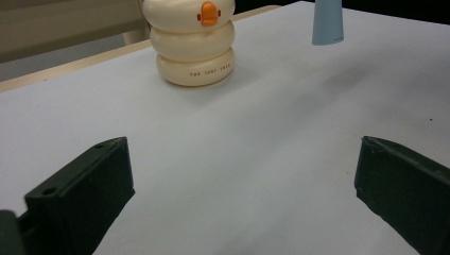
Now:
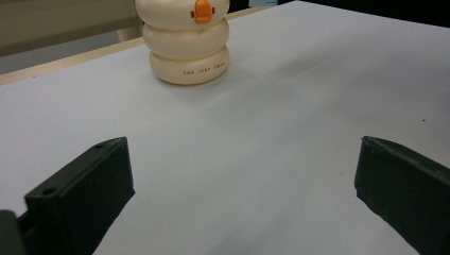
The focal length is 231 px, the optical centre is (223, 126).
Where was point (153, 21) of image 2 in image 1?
[160, 24]
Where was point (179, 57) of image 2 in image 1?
[186, 59]
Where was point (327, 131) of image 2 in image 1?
[333, 131]
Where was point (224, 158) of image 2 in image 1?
[231, 158]
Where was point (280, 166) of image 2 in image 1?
[286, 165]
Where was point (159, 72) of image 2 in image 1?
[166, 74]
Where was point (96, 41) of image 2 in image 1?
[102, 44]
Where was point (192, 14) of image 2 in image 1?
[199, 17]
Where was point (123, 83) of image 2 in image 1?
[131, 85]
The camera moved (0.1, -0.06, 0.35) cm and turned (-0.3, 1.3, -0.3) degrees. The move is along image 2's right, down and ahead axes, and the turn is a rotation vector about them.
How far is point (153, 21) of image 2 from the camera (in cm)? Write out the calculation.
Same point in image 1: (160, 24)
Lens distortion: small
Without the rotation = (160, 24) rotated by (0.3, -1.3, 0.3) degrees = (155, 22)
Parallax in x = 155 - 153 = 2 px, too small to triangulate
Estimated depth ≈ 23.8 cm
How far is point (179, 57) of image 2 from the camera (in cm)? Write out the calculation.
Same point in image 1: (186, 59)
Lens distortion: small
Without the rotation = (186, 59) rotated by (0.3, -1.3, 0.3) degrees = (181, 57)
Parallax in x = 181 - 179 = 2 px, too small to triangulate
Estimated depth ≈ 25.6 cm
